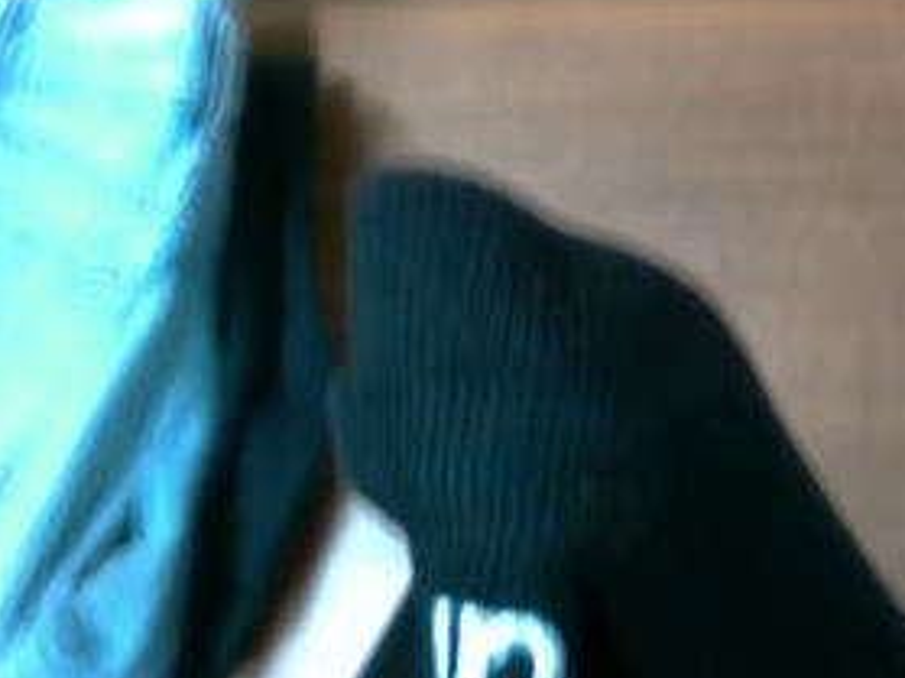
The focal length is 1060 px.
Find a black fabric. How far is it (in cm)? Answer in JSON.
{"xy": [270, 462], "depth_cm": 39.0}
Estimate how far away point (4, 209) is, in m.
0.447
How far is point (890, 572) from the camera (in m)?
0.341
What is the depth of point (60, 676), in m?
0.348
